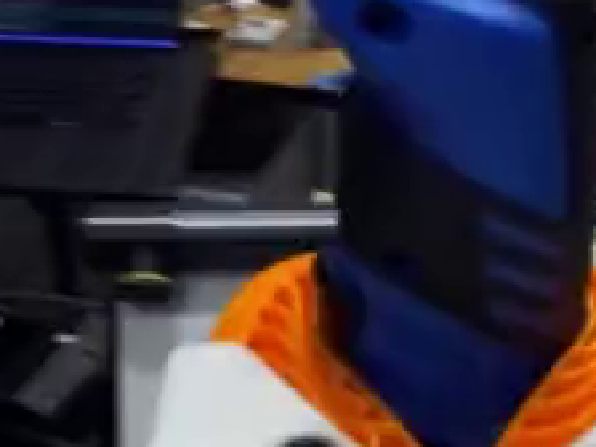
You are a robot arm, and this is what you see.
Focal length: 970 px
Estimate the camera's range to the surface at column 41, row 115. Around 111.9 centimetres
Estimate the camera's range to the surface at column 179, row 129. Around 109.3 centimetres
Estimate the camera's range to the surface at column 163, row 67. Around 116.4 centimetres
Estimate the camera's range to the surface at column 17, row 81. Around 116.2 centimetres
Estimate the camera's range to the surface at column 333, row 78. Around 150.0 centimetres
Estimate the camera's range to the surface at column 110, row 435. Around 42.4 centimetres
